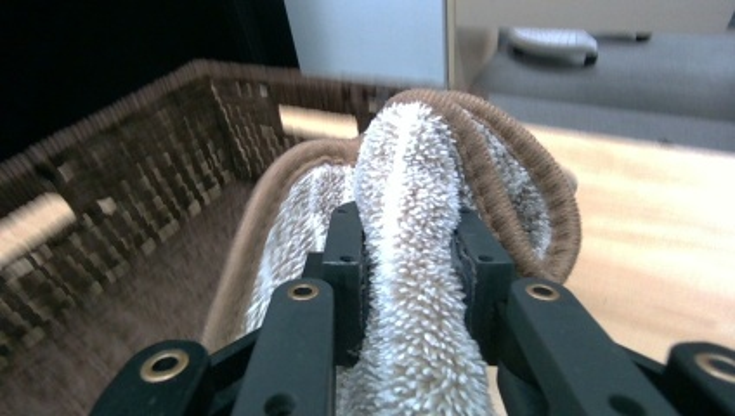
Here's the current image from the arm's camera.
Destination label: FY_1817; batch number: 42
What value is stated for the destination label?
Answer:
FY_1817
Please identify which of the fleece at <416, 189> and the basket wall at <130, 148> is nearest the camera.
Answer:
The fleece is nearer the lens.
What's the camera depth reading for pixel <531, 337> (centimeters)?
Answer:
The camera is 6.3 centimeters from pixel <531, 337>.
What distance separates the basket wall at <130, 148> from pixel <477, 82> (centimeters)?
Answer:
Close to 167.0 centimeters.
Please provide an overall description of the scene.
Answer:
A dark gripper holds a fuzzy white and grey cloth with brown trim in the foreground. A brown woven basket is on the left, and a light wooden surface is on the right. A grey surface with a blurry pale object on it is visible in the background.
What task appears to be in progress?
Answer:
Moving a cloth beside a basket.
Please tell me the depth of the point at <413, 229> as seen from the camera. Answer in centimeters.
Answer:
Looks like 8.9 centimeters.
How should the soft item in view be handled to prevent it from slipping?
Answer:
Pinch a thick fold firmly.
